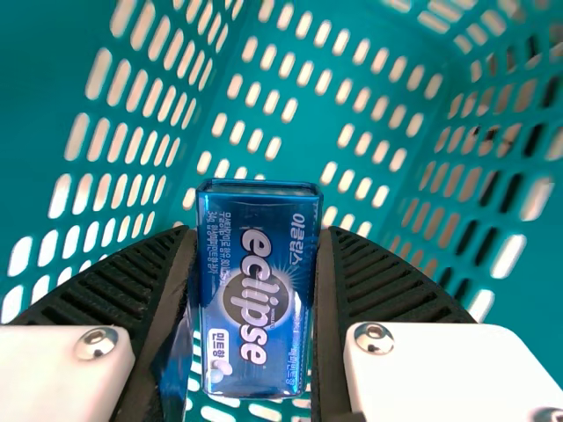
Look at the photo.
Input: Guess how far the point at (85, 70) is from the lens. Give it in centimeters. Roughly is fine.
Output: Depth: 16 cm.
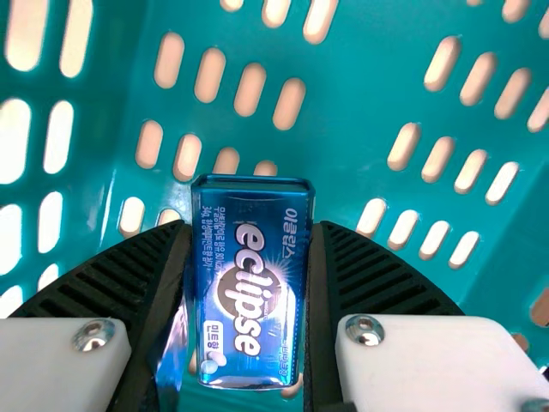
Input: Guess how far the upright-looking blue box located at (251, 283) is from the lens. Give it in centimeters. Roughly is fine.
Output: Depth: 11 cm.
